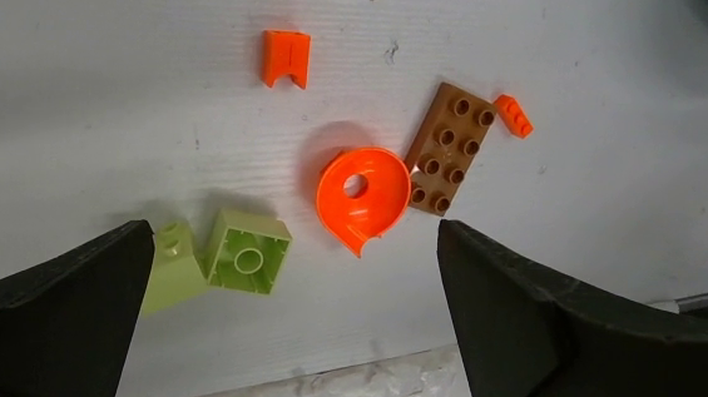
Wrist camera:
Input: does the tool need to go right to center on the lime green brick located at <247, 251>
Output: Nope
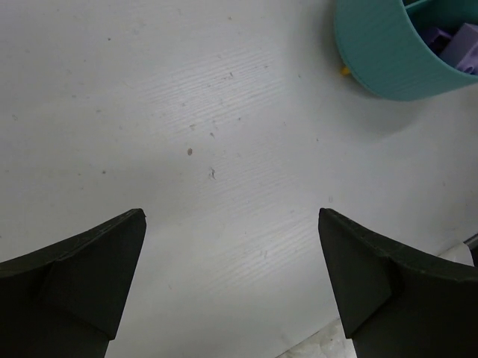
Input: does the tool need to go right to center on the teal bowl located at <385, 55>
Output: Yep
